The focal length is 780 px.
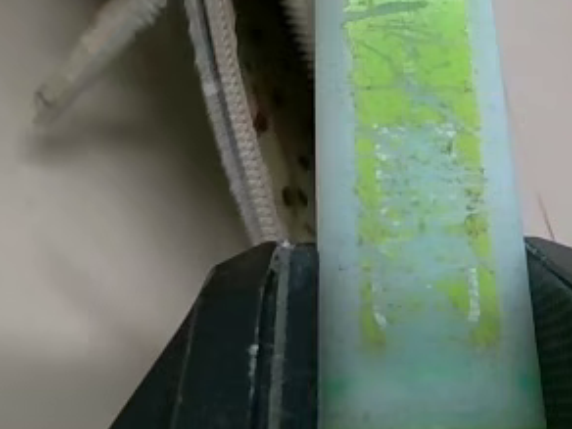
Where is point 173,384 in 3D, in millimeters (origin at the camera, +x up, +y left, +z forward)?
(-15, 10, 70)

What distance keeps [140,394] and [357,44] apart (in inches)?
2.10

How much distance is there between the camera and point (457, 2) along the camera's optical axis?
10.2cm

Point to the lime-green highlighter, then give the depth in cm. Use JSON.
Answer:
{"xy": [402, 108], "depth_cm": 9.5}

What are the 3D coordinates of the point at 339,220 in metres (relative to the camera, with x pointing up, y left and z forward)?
(-0.001, -0.006, 0.089)

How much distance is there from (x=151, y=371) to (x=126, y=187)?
10.5 centimetres

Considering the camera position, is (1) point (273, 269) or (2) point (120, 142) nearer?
(1) point (273, 269)

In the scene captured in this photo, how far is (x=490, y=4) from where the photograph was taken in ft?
0.338

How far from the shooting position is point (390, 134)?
93 millimetres

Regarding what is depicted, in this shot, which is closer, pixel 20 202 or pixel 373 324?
pixel 373 324

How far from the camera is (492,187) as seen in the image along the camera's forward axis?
8.9cm

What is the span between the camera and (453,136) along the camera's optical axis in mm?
92

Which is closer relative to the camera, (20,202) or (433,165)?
(433,165)

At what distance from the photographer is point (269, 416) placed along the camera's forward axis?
0.066 m

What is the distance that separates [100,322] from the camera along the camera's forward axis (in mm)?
157

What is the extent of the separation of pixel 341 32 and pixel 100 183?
3.38 inches

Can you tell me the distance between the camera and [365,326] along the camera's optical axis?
3.25 inches

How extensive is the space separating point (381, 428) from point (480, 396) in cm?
1.1
